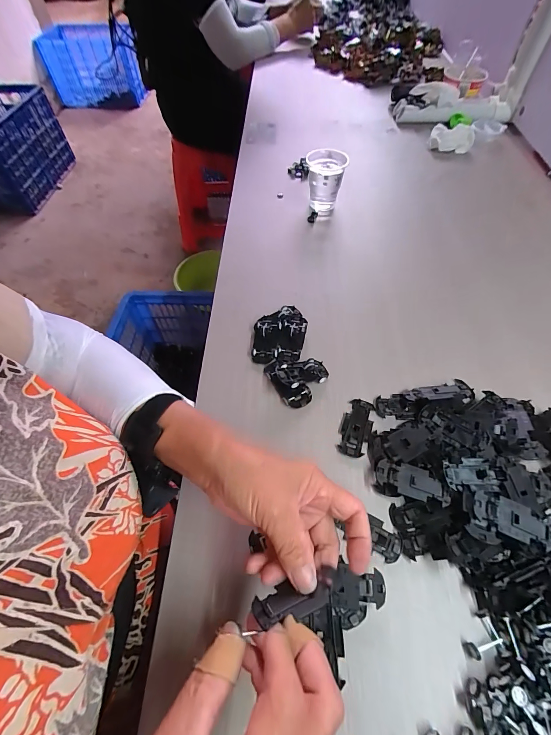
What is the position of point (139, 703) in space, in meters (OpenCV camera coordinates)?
(-0.107, 0.265, 0.257)

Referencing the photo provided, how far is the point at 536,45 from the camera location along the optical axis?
2.164 feet

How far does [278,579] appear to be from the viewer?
0.736ft

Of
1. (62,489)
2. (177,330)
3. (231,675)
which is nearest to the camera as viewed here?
(231,675)

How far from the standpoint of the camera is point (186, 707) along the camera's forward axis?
0.16 metres

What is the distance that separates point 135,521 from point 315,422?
189mm

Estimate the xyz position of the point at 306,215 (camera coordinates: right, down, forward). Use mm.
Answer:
(53, -260, 560)

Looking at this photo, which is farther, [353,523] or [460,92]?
[460,92]

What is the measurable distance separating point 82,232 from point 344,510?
79.40 inches

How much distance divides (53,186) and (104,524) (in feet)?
7.62

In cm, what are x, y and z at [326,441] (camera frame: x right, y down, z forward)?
(5.3, 7.6, 33.7)

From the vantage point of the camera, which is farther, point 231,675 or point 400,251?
point 400,251

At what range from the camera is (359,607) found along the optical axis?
10.23 inches

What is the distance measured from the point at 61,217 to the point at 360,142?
1845mm

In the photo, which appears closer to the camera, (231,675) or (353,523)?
(231,675)

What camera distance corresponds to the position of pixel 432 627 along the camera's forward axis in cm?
25.6

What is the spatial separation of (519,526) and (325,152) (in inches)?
21.91

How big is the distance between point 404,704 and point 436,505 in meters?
0.14

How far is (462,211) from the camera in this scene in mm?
632

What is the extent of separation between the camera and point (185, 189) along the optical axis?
143.6 centimetres

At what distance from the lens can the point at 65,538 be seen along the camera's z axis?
20.0 cm

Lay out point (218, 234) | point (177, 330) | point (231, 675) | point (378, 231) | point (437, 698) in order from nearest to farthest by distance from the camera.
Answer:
point (231, 675)
point (437, 698)
point (378, 231)
point (177, 330)
point (218, 234)

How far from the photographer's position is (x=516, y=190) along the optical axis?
1.798ft
